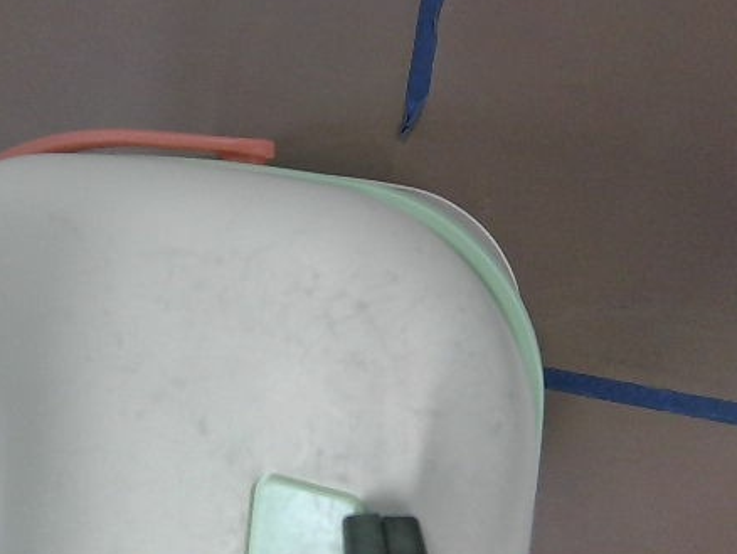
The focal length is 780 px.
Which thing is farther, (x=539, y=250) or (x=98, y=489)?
(x=539, y=250)

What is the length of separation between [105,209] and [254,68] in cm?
18.2

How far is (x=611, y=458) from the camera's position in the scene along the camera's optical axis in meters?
0.363

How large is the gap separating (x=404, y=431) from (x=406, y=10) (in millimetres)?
232

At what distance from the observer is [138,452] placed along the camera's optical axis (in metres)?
0.205

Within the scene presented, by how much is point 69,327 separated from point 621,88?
0.825ft

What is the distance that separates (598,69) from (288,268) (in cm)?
21.2

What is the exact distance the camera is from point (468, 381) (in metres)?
0.185

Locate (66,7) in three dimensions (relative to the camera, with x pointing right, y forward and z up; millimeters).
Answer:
(-150, 383, 134)

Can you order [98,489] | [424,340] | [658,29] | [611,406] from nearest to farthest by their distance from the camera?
[424,340] < [98,489] < [658,29] < [611,406]

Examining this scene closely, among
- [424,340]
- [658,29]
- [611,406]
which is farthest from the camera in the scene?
[611,406]

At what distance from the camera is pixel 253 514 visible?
7.69 inches

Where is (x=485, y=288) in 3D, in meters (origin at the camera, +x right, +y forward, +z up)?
(0.028, 0.193, -0.003)

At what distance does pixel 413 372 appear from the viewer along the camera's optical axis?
18.4 cm

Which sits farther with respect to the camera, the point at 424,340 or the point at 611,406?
the point at 611,406

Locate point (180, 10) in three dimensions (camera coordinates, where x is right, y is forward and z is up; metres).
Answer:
(-0.090, 0.373, 0.128)

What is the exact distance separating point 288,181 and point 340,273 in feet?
0.108

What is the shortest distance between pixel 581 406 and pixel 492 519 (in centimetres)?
19.0

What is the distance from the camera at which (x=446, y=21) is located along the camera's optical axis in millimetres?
353

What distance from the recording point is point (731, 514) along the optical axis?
1.173 ft

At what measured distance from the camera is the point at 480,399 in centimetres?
18.5

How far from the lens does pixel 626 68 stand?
0.343m

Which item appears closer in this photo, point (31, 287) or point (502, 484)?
point (502, 484)
